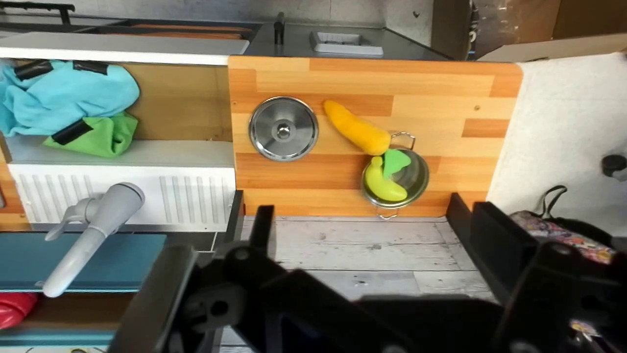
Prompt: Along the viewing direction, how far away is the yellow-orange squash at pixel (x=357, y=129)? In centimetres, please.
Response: The depth is 46.6 cm.

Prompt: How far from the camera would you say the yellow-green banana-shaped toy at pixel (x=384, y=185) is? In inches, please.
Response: 20.0 in from the camera.

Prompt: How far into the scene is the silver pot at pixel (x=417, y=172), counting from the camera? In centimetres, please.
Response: Somewhere near 51.9 cm.

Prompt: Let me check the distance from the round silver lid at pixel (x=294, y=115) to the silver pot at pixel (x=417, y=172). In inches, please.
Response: 7.7 in

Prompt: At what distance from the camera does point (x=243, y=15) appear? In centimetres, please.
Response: About 94.7 cm.

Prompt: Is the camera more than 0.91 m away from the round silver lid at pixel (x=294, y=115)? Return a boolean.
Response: false

